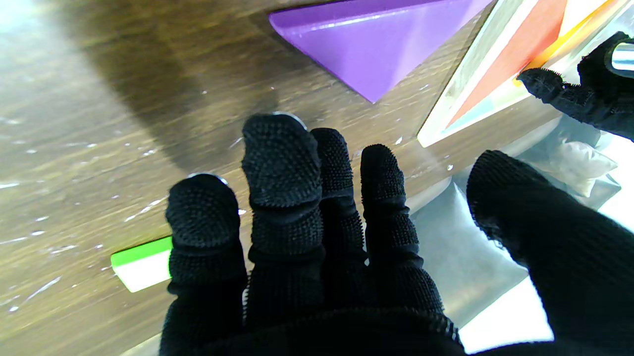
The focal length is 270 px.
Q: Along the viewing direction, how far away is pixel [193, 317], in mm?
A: 77 mm.
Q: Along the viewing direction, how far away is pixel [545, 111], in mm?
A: 477 mm.
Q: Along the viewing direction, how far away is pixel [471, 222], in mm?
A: 494 mm.
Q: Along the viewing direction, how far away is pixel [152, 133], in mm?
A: 90 mm.
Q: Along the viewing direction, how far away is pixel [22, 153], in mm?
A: 73 mm.
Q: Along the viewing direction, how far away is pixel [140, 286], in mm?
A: 173 mm.
